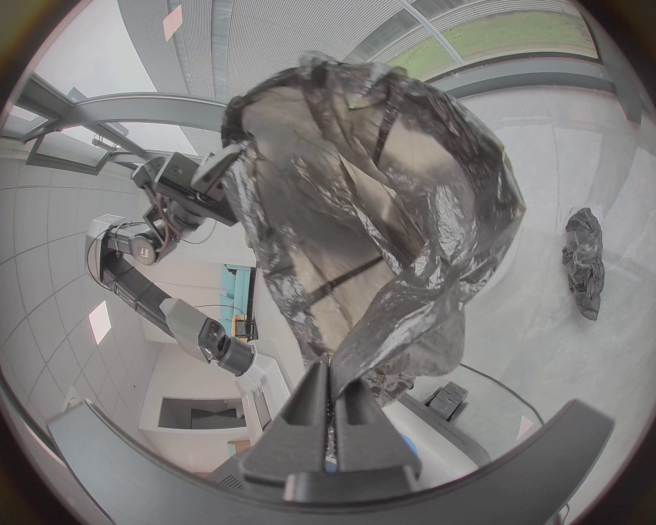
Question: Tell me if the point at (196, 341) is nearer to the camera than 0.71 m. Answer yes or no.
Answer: yes

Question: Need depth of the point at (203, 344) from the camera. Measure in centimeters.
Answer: 31.2 cm

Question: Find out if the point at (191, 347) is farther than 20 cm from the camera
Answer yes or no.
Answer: yes

